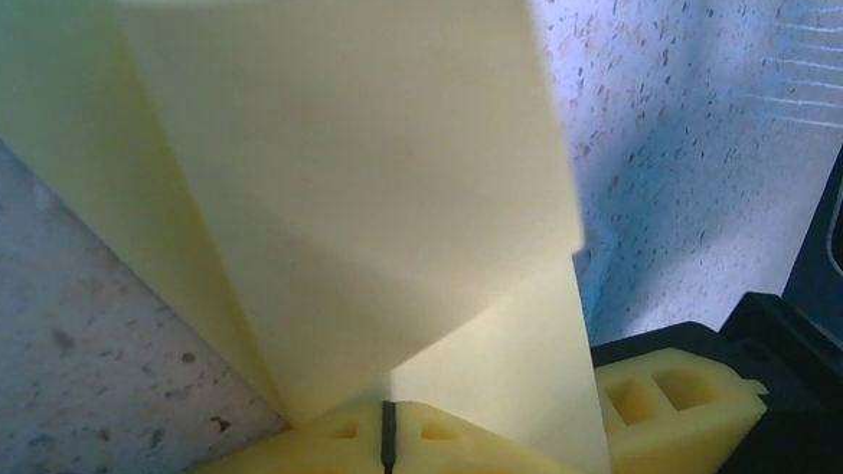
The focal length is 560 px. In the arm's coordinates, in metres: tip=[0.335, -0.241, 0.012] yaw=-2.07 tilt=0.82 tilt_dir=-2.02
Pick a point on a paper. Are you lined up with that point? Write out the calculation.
Paper: pixel (355, 167)
Where the gripper would land if it went straight down: (376, 420)
Gap right in the picture ≈ -0.007 m
Gap up in the picture ≈ 0.049 m
Picture right, in the arm's axes = (cos(yaw), sin(yaw)) = (cos(-2.07), sin(-2.07)) = (-0.479, -0.878)
Picture up, in the arm's axes = (-sin(yaw), cos(yaw)) = (0.878, -0.479)
Move = gap right × picture right + gap up × picture up = -0.007 × (-0.479, -0.878) + 0.049 × (0.878, -0.479) = (0.046, -0.017) m
Goal = tip + move = (0.335, -0.241) + (0.046, -0.017) = (0.381, -0.258) m
Length of the move = √(0.046² + (-0.017)²) = 0.049 m
Lined up (within 0.02 m)? 0.049 ≥ 0.02, so no
